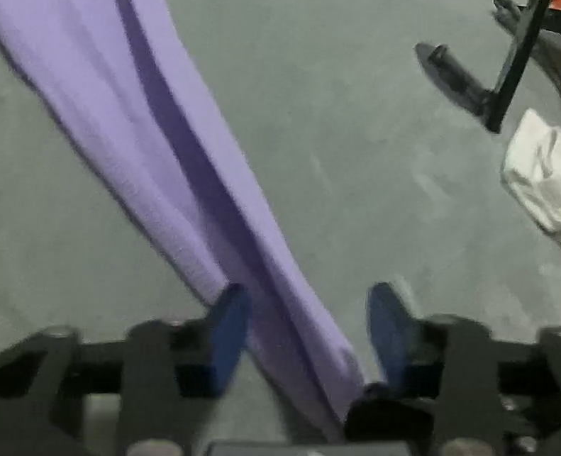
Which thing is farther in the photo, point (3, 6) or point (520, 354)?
point (3, 6)

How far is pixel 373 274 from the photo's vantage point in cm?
24.1

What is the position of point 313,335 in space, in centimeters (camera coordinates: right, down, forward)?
(1.1, 3.8, 18.5)

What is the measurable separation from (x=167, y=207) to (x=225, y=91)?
9.4 cm

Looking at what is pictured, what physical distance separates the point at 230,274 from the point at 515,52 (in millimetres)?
351

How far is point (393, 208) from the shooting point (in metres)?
0.278

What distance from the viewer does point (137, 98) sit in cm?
21.6

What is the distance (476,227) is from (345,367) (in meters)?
0.171

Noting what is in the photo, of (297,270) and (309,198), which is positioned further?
(309,198)

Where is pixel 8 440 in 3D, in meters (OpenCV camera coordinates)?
(-0.036, 0.029, 0.058)

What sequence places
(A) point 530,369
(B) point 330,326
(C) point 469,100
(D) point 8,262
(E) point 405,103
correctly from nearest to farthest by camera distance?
(A) point 530,369 < (D) point 8,262 < (B) point 330,326 < (E) point 405,103 < (C) point 469,100

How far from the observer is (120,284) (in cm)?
17.0

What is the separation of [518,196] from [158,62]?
0.276 meters

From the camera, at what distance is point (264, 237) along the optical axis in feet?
0.655

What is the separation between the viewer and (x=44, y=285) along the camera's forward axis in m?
0.155

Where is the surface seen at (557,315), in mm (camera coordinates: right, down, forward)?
(177, 61, 305)

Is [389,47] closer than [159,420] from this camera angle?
No

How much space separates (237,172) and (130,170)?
4.7cm

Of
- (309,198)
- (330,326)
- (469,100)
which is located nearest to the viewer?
(330,326)

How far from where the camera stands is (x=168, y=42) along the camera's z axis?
0.824ft

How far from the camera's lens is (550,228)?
0.363 meters

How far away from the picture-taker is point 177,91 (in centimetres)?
23.2

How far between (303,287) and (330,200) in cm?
7.0
